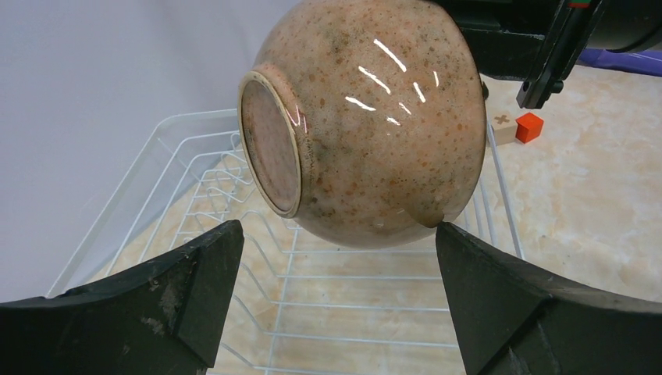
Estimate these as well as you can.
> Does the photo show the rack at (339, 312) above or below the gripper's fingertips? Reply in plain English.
The rack at (339, 312) appears below the gripper's fingertips in the photo.
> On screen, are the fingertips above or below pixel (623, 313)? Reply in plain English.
The fingertips appear above pixel (623, 313) in the shot.
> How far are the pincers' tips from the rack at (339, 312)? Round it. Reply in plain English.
Something like 0.23 m.
